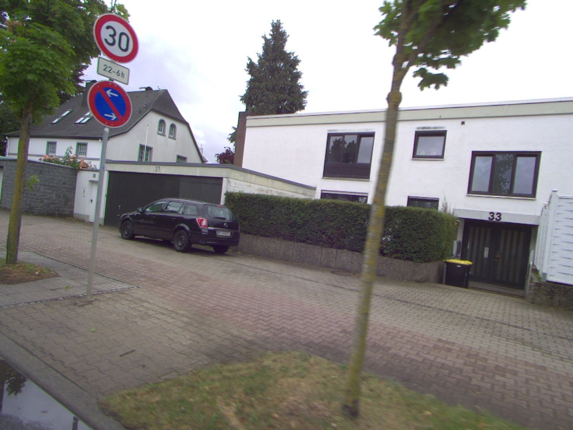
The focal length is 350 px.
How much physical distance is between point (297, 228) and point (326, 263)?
1.45 meters

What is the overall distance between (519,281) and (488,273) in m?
1.07

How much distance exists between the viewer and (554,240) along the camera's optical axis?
7.32 m

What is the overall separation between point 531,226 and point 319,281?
9535 mm

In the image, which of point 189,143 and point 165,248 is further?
point 189,143

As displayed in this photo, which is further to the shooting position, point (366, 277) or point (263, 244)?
point (263, 244)

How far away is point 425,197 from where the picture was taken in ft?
48.4

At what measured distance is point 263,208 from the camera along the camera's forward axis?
11669 mm

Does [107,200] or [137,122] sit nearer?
[107,200]

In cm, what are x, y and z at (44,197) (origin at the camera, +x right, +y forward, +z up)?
(-1147, 1762, 76)

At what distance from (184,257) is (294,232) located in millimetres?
3382

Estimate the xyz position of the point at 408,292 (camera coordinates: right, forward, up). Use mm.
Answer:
(2658, 7476, -1615)

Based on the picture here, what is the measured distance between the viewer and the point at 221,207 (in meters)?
10.6

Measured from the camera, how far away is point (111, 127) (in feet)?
16.5

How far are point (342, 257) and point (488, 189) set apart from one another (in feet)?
24.5

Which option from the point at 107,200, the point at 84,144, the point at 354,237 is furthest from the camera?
the point at 84,144

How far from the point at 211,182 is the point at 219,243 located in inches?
152

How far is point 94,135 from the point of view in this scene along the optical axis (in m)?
28.2

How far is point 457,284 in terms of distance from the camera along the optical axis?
32.5 feet

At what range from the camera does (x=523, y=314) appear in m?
6.41

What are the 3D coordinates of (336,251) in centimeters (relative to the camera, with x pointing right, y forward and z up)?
(146, 1018, -103)

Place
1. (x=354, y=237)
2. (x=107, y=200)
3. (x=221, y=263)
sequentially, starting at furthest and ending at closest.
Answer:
(x=107, y=200) → (x=354, y=237) → (x=221, y=263)

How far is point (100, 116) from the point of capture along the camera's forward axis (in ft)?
16.1
